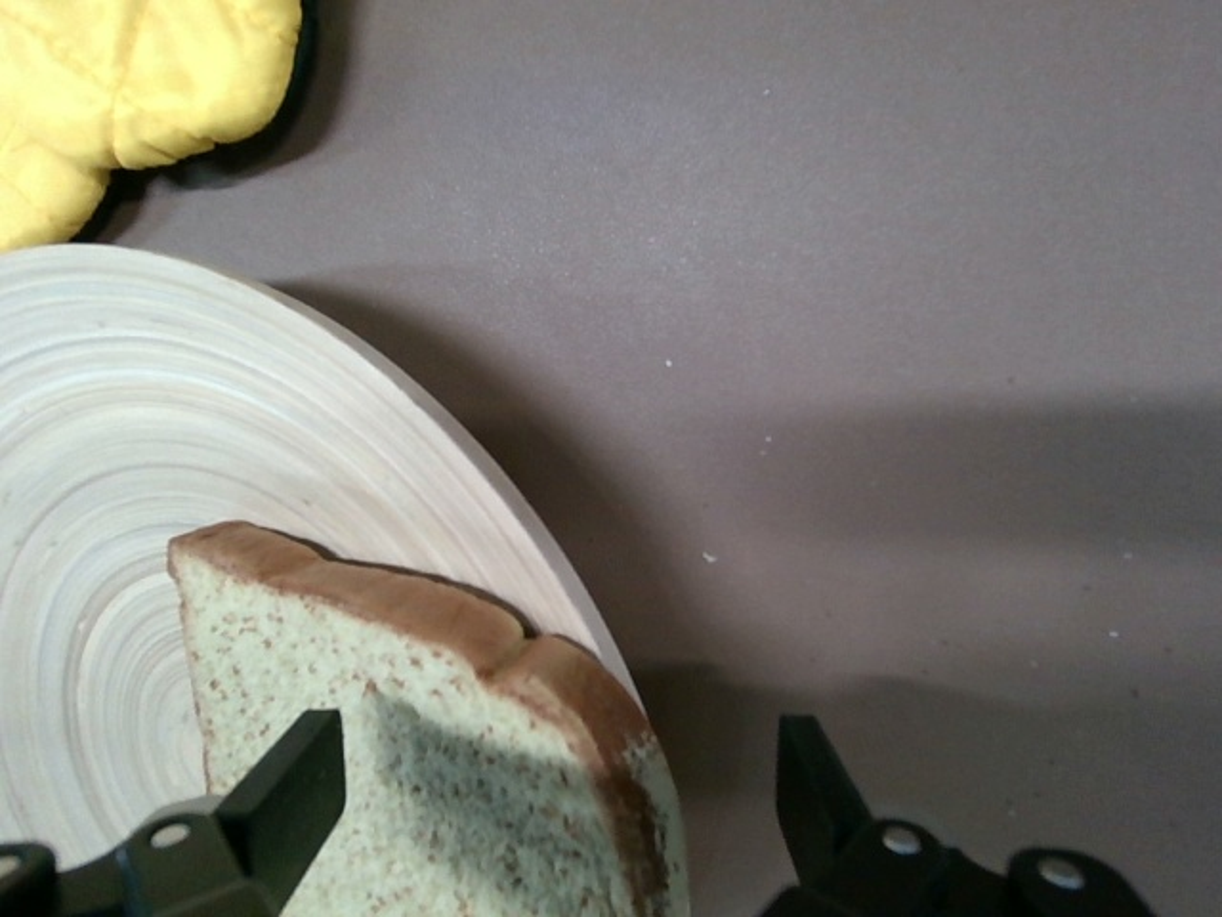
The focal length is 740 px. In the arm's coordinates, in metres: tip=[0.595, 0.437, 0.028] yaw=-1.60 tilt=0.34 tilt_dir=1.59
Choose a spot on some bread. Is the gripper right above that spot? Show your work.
Bread: at (440, 744)
Going straight down, the gripper lands at: (567, 730)
Error right in the picture ≈ -0.013 m
Error up in the picture ≈ 0.011 m
Picture right, in the arm's axes = (cos(yaw), sin(yaw)) = (cos(-1.60), sin(-1.60)) = (-0.029, -1.000)
Picture up, in the arm's axes = (-sin(yaw), cos(yaw)) = (1.000, -0.029)
Move = error right × picture right + error up × picture up = -0.013 × (-0.029, -1.000) + 0.011 × (1.000, -0.029) = (0.011, 0.013) m
New position = tip + move = (0.595, 0.437) + (0.011, 0.013) = (0.606, 0.450) m
Distance to move = √(0.011² + 0.013²) = 0.017 m
Lined up (within 0.02 m)? 0.017 < 0.02, so yes
